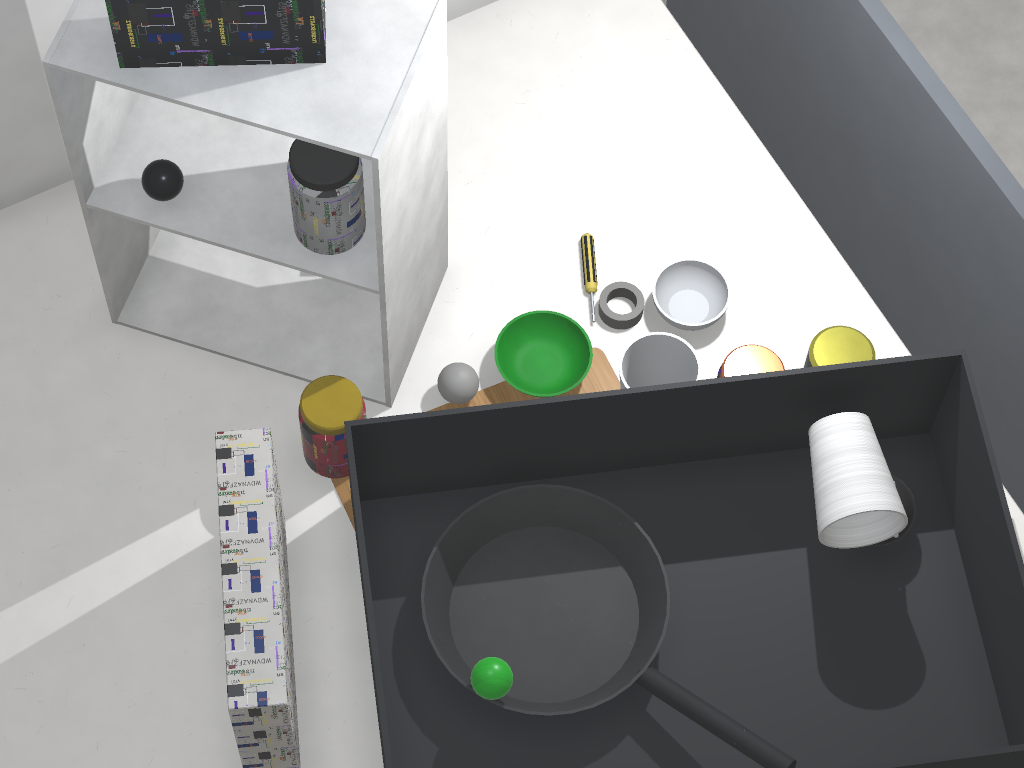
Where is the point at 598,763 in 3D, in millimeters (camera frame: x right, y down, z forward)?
(82, 360, 2160)

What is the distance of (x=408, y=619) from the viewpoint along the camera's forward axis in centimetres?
222.4

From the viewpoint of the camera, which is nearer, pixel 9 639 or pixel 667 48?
pixel 9 639

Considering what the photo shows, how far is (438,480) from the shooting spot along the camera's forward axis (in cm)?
226.6

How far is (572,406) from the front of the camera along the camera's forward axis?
7.102 feet

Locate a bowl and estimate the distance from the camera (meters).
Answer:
(691, 294), 2.405 meters

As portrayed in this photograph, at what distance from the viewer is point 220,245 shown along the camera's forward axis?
2.16 m

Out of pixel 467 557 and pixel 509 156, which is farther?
pixel 509 156

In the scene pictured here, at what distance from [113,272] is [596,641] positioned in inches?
24.25

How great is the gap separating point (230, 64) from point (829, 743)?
0.85m

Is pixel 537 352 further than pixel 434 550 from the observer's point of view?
Yes

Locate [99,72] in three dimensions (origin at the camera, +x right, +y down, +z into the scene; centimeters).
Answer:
(-35.7, -26.9, 196.9)

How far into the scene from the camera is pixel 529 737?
2170mm

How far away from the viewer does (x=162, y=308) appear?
93.72 inches

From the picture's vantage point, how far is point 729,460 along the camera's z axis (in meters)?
2.31

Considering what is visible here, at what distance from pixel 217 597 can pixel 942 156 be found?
33.63 inches

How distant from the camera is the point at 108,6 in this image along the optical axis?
1.89 m

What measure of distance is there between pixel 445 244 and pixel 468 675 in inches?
18.30
